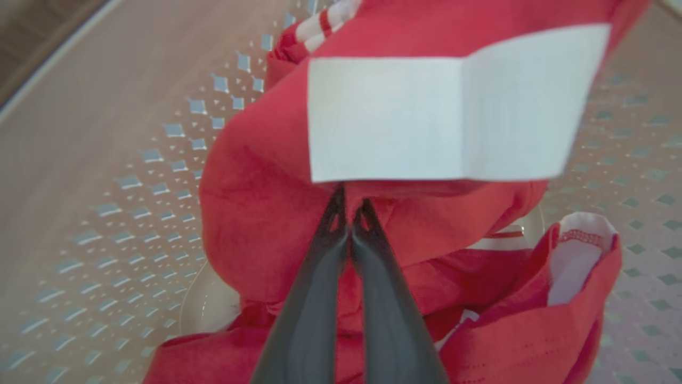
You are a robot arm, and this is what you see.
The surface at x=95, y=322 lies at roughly 9.5 cm from the camera.
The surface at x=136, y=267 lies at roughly 10.8 cm from the camera.
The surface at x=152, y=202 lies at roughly 10.4 cm from the camera.
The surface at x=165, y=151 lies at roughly 10.0 cm from the camera.
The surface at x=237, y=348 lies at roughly 11.3 cm from the camera.
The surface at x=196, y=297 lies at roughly 15.4 cm from the camera.
